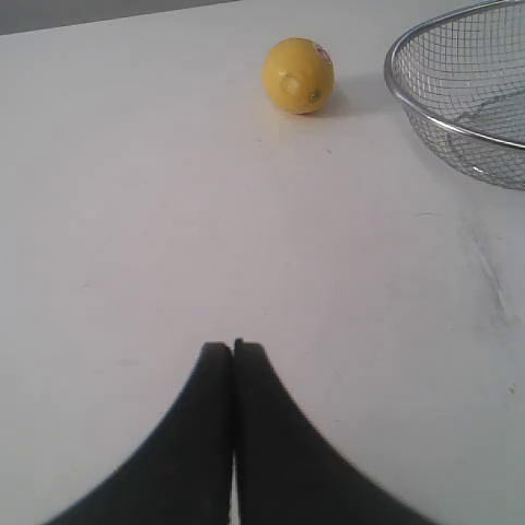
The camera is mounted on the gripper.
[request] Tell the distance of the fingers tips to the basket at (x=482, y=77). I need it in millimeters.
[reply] 384 mm in a straight line.
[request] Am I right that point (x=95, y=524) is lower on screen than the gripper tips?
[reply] Yes.
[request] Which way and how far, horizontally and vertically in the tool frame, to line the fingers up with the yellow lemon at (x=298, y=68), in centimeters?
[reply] The in-plane displacement from the gripper axis to the yellow lemon at (x=298, y=68) amounts to 5.4 cm to the right and 4.9 cm up.
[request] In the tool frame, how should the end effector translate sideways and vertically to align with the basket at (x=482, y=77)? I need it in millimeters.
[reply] The sideways and vertical offset from the gripper's axis to the basket at (x=482, y=77) is 194 mm to the right and 42 mm up.
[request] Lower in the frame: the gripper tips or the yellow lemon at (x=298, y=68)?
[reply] In the frame, the gripper tips appear lower than the yellow lemon at (x=298, y=68).
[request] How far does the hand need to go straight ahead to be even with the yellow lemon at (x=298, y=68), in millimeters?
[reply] About 331 mm, forward only.
